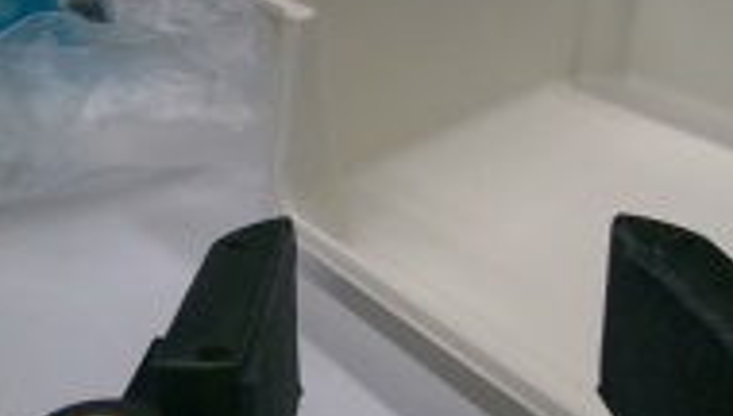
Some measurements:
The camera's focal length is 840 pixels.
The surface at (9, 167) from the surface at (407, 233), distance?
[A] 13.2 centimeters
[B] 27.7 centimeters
[A]
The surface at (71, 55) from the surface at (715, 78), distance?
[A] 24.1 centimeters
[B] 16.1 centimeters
[A]
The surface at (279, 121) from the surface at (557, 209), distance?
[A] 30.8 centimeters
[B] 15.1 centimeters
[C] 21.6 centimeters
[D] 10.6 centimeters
[D]
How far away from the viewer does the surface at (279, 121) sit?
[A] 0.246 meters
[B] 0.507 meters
[A]
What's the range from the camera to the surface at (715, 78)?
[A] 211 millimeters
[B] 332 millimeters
[B]
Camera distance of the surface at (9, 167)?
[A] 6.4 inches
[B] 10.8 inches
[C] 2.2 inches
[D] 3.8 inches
[B]
